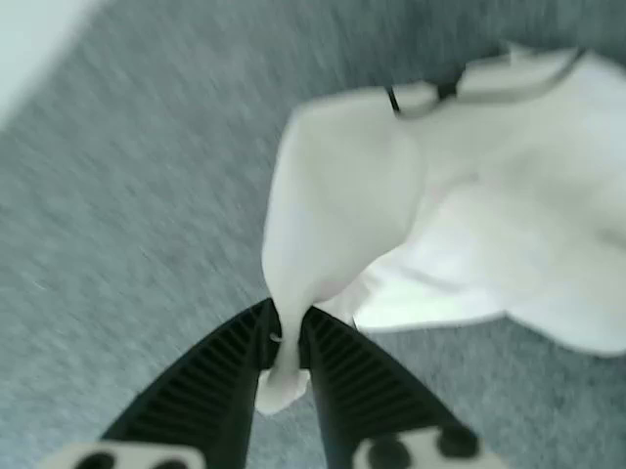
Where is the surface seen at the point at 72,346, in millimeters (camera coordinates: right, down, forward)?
(-188, 88, 350)

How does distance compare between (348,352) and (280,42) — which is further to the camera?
(280,42)

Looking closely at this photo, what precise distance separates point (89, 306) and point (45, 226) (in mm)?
74

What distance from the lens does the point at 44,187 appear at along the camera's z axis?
35.0 centimetres

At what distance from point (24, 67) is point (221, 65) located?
16.3cm

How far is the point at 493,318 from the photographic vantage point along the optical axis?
0.247m

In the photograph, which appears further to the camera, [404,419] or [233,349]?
[233,349]

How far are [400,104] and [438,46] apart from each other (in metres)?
0.054

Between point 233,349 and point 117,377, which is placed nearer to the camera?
point 233,349

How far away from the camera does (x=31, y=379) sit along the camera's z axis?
0.368 metres

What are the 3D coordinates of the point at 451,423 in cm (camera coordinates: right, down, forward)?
(2.5, 3.4, 8.1)

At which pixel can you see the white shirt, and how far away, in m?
(470, 194), 0.217 m

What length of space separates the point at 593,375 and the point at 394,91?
0.615 feet

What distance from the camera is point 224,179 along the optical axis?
29.8cm

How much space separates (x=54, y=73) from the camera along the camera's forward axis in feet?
1.125

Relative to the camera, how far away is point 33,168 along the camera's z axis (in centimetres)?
35.3

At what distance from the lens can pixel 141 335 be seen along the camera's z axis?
328 mm

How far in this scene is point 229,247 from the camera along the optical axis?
29.9 cm
